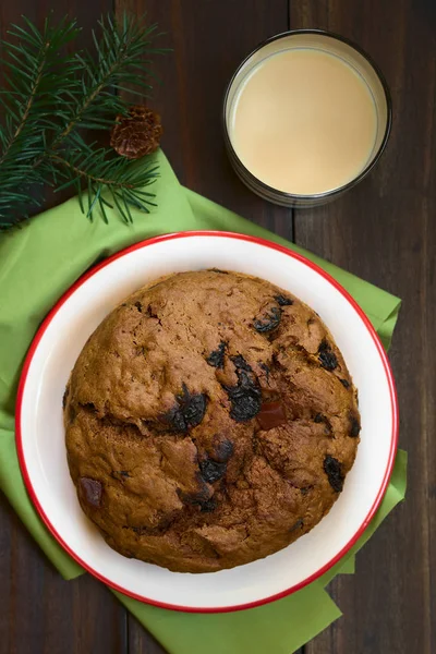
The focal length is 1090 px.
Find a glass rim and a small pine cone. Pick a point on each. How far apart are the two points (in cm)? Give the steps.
Glass rim: at (372, 160), depth ≈ 56.7 cm
Small pine cone: at (136, 133), depth ≈ 57.5 cm
Offset in the image plane ≈ 12.4 cm
Depth offset = 57.5 − 56.7 = 0.8 cm
Distance = √(offset in the image plane² + depth offset²) = √(12.4² + 0.8²) = 12.4 cm
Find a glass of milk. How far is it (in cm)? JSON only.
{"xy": [306, 117], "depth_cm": 57.9}
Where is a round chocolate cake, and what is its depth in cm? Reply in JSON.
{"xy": [208, 422], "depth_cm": 52.0}
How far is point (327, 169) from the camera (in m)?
0.579
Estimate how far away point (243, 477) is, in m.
0.527
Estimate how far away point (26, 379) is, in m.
0.563
